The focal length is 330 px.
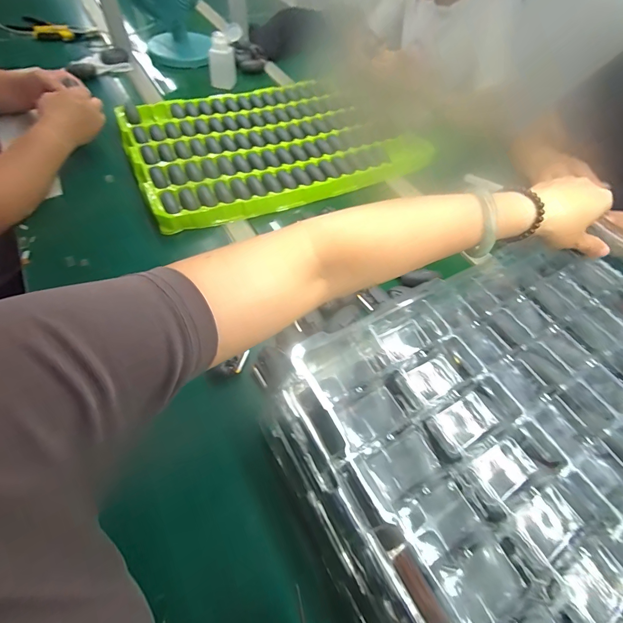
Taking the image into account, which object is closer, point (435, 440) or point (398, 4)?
point (435, 440)

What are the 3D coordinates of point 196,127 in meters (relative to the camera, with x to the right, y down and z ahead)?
(-0.248, -0.396, 0.716)

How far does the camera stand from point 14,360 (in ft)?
0.473

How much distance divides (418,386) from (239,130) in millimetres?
663

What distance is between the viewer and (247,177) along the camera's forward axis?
0.637 meters

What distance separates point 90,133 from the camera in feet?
2.042

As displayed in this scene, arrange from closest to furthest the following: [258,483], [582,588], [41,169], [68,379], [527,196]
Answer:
1. [68,379]
2. [582,588]
3. [527,196]
4. [258,483]
5. [41,169]

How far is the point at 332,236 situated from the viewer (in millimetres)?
256

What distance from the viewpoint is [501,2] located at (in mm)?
803

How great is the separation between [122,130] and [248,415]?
2.087 feet

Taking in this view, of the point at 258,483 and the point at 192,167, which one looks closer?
the point at 258,483

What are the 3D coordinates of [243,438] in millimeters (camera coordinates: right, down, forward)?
(-83, 156, 409)

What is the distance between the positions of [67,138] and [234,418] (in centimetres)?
58.2

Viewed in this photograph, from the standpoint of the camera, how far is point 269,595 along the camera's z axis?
332 mm

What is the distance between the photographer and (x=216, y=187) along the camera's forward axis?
24.37 inches

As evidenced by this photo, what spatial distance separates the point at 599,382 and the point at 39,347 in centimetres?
45.9

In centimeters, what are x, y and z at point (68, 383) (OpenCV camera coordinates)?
(-11.5, 3.4, 15.7)

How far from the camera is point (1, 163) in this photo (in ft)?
1.681

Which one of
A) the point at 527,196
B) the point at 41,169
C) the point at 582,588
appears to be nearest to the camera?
the point at 582,588

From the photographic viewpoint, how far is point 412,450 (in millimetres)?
273

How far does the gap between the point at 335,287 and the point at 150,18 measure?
114.7cm

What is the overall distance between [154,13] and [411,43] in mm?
723
